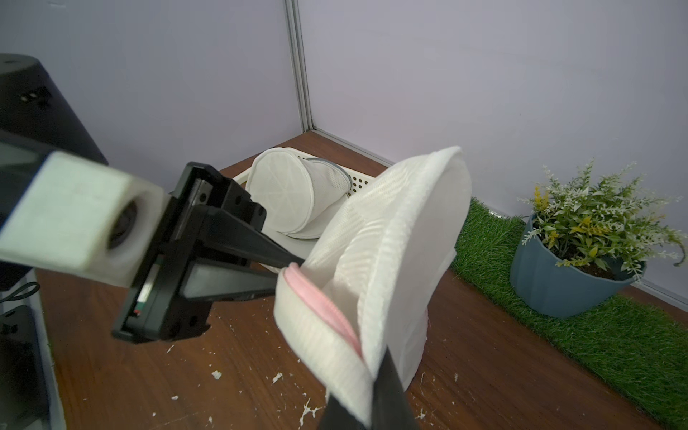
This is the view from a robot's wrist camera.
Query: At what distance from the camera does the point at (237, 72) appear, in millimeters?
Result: 665 mm
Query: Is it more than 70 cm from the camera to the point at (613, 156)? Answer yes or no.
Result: no
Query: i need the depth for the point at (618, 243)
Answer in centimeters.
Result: 29.3 cm
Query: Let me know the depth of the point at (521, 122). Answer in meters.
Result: 0.452 m
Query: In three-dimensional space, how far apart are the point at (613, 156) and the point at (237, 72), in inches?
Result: 33.1 in
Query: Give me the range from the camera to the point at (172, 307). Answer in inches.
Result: 5.3 in
